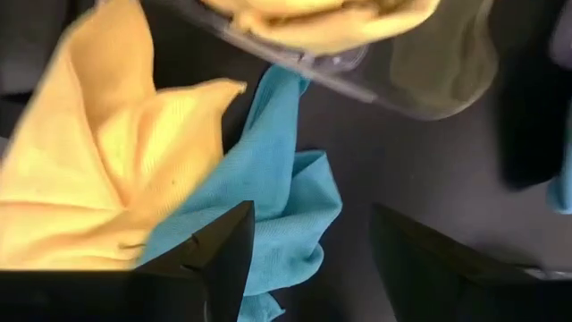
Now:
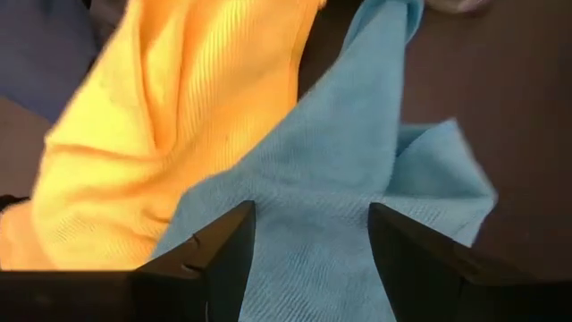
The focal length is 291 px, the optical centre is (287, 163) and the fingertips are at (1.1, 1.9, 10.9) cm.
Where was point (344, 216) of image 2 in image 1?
[265, 234]
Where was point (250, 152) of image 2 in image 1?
[196, 190]
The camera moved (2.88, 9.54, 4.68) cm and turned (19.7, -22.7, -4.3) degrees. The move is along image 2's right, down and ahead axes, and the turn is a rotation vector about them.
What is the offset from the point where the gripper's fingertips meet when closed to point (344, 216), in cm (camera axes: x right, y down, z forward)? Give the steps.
Match in image 1: (265, 234)
Lens distortion: small
Without the rotation = (265, 234) rotated by (-19.7, 22.7, 4.3) degrees = (380, 366)
Shift in y = 366 - 216 = 150 px
Pixels from centre = 366 - 163 = 203 px
Depth = (focal length × move down - pixels from centre × move ahead) / shift = (291 × 9.54 - 203 × 4.68) / 150 = (2776.14 - 950.04) / 150 = 1826.1 / 150 = 12.2 cm
Right of the camera = (x - centre x) × depth / focal length = (344 - 287) × 12.2 / 291 = 2.4 cm
Down from the camera = (y - centre y) × depth / focal length = (216 - 163) × 12.2 / 291 = 2.2 cm
From the fingertips = (right, down, depth) - fingertips = (2.4, 2.2, 12.2) - (1.1, 1.9, 10.9) = (1.3, 0.3, 1.3) cm
Would the fingertips close on that exact spot? maybe
